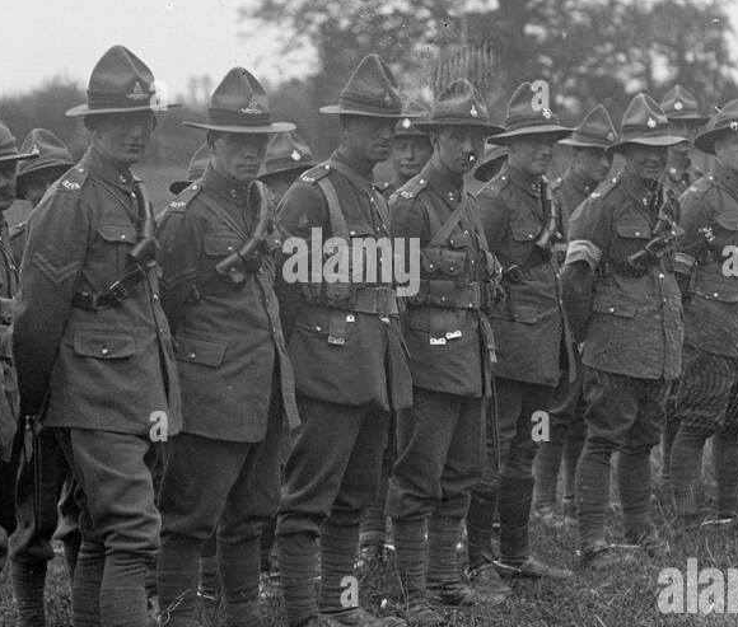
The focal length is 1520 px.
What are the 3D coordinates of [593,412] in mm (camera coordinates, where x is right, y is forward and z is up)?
(1338, 9052, -592)

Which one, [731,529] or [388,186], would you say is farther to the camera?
[388,186]

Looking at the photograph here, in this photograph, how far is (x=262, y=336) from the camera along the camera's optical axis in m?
6.90

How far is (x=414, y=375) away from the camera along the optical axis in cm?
782

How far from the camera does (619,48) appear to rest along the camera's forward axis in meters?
19.2

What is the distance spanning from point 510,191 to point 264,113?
6.82 ft

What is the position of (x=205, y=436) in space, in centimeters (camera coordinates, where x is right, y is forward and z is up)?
(-73, 672, -55)

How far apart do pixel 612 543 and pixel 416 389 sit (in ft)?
6.28

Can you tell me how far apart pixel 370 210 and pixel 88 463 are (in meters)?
2.19

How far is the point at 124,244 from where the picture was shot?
6.35 meters

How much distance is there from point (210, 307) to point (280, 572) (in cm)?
148

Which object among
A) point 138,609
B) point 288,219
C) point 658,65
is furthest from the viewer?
point 658,65

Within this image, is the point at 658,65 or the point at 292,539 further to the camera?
the point at 658,65

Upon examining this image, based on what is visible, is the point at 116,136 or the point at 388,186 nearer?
the point at 116,136

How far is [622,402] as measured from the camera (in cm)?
897

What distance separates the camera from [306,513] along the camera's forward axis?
24.3 ft

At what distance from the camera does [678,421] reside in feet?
31.4

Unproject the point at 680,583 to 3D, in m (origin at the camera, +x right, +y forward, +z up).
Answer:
(1.58, 7.71, -1.37)

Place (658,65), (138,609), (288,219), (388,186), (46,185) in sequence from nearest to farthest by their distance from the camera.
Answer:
(138,609), (288,219), (46,185), (388,186), (658,65)

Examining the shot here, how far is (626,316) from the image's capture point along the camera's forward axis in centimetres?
892

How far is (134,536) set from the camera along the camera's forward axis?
6.07 metres

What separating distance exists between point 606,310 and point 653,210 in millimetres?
702

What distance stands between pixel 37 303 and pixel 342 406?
177cm
